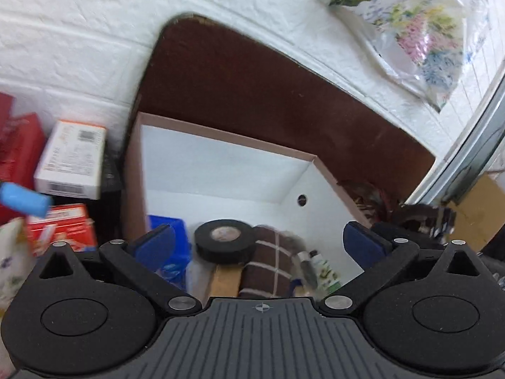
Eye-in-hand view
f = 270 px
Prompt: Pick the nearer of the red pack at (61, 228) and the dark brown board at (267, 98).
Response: The red pack sits closer.

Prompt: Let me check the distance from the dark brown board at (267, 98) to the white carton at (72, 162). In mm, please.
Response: My estimate is 258 millimetres.

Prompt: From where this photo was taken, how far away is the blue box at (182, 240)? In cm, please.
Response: The depth is 25.5 centimetres.

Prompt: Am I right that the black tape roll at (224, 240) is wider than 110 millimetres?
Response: No.

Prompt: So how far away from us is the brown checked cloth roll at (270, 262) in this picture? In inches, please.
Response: The camera is 12.4 inches from the brown checked cloth roll at (270, 262).

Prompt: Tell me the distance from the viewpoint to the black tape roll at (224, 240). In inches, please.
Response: The depth is 12.2 inches.

